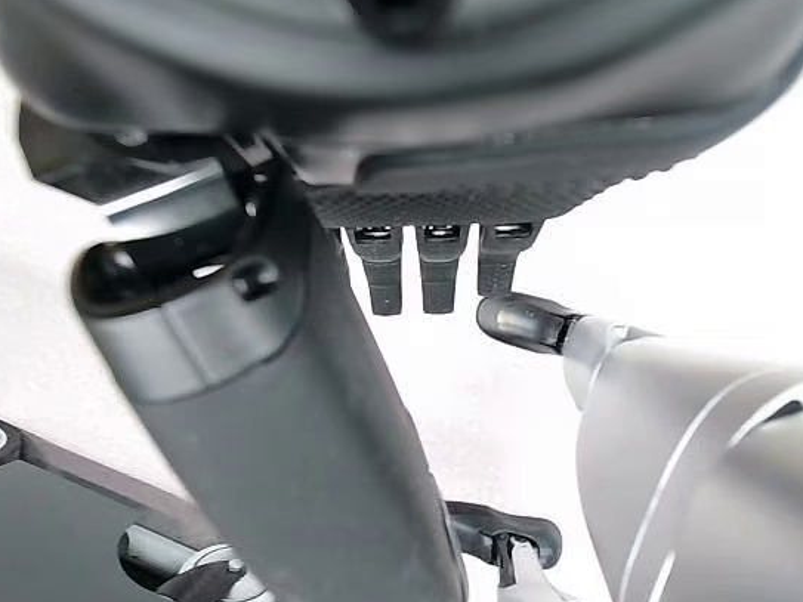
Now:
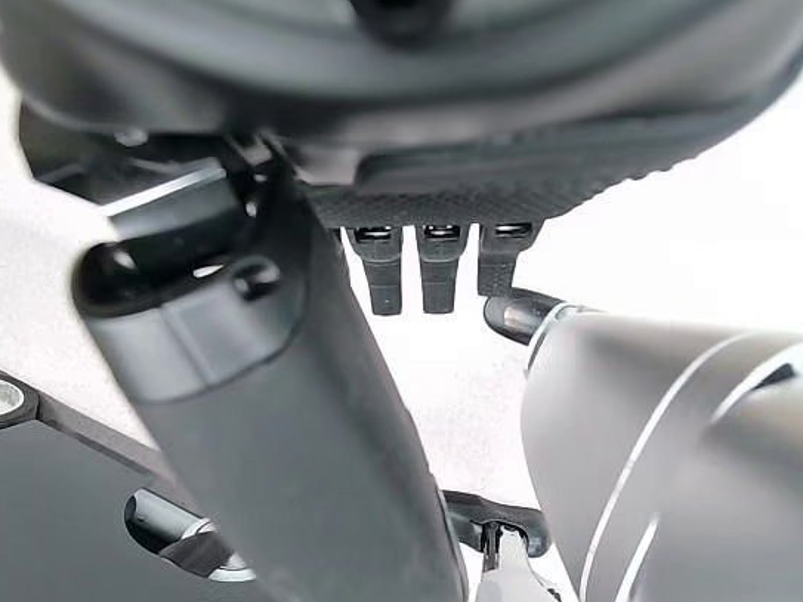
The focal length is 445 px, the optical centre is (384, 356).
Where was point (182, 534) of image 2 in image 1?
[179, 569]
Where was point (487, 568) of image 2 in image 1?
[504, 583]
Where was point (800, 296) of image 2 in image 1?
[790, 278]
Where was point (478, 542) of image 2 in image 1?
[489, 554]
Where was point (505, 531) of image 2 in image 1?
[515, 543]
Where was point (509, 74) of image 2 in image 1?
on the gripper
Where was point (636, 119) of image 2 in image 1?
on the gripper
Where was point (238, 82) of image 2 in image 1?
on the gripper
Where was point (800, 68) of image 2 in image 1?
on the gripper
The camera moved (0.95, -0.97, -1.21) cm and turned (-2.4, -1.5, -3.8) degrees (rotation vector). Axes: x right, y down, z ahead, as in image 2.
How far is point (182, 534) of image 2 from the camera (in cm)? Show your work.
Same point in image 1: (179, 569)
Lens distortion: small
Without the rotation = (179, 569) rotated by (2.4, 1.5, 3.8) degrees = (184, 531)
Parallax in y = 531 - 534 = -3 px, too small to triangulate
Depth: about 60.9 cm
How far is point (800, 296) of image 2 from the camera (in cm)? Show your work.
Same point in image 1: (790, 278)
Lens distortion: small
Without the rotation = (790, 278) rotated by (2.4, 1.5, 3.8) degrees = (820, 285)
Parallax in x = 820 - 800 = 20 px
Pixels from centre = 820 - 384 = 436 px
Depth = (focal length * move right - pixels from centre * move ahead) / parallax = (445 * 0.95 - 436 * (-1.21)) / 20 = (422.75 - (-527.56)) / 20 = 950.31 / 20 = 47.5 cm
